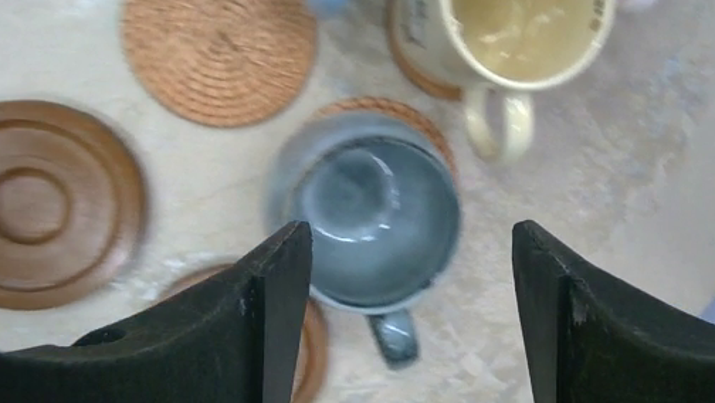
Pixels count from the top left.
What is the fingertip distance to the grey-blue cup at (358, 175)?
The grey-blue cup at (358, 175) is 17.2 cm away.
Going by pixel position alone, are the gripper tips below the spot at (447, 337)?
No.
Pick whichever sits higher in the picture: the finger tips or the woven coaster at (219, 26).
In the picture, the woven coaster at (219, 26) appears higher than the finger tips.
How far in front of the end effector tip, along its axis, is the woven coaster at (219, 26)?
Roughly 16.5 cm ahead of the tips.
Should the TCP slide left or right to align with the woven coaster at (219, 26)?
For the woven coaster at (219, 26), it's left.
